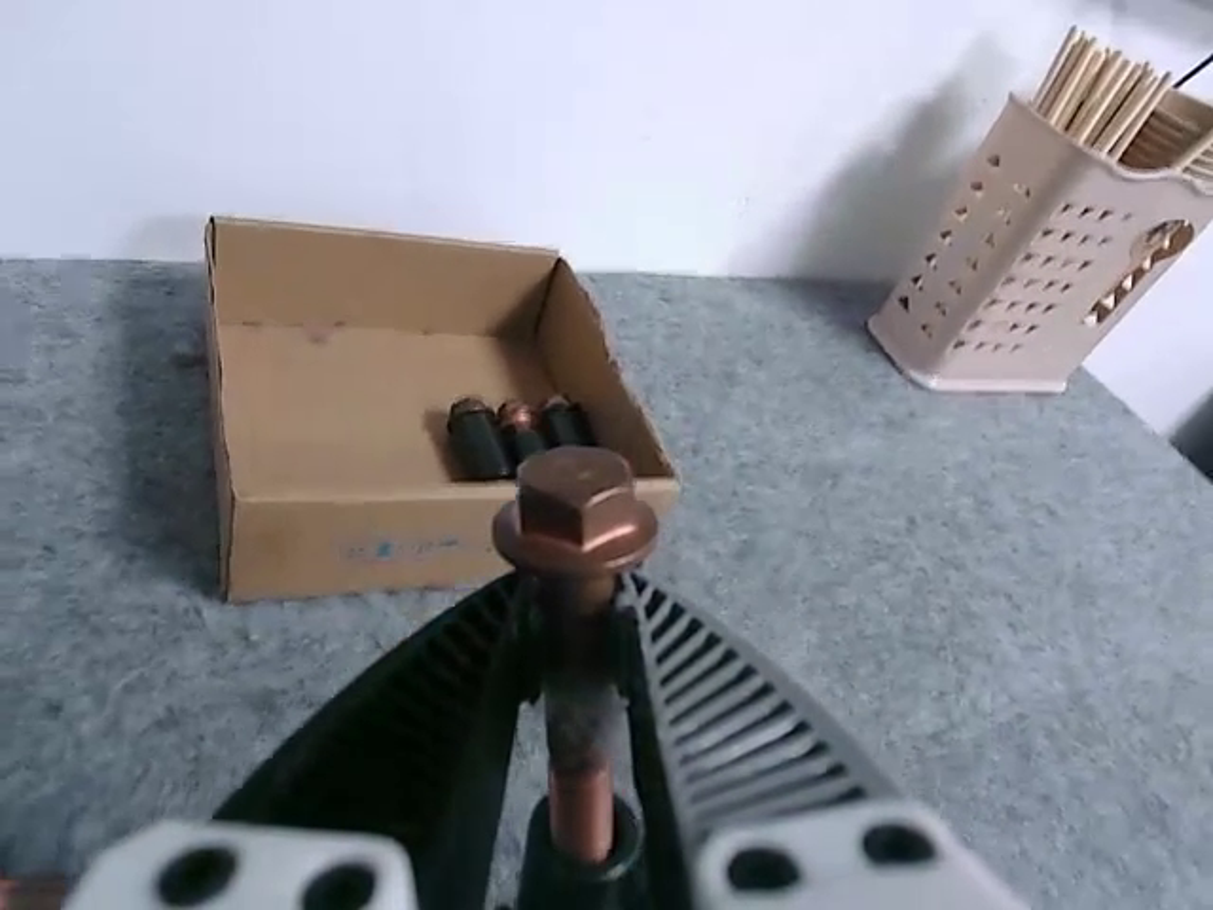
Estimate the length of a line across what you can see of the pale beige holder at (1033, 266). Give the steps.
Actual size ≈ 15.5 cm
Edge pixels: (965, 390), (1109, 160)
Apparent size = √((1109 − 965)² + (390 − 160)²) = 271 px
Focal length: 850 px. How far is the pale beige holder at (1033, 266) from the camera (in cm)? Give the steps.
Distance from the camera = focal length × actual size ÷ apparent size = 850 × 15.5 ÷ 271 = 48.6 cm
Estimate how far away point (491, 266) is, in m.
0.400
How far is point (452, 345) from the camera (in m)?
0.413
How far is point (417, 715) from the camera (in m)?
0.096
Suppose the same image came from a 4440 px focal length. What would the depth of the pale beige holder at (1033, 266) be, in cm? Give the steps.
Distance from the camera = focal length × actual size ÷ apparent size = 4440 × 15.5 ÷ 271 = 253.9 cm
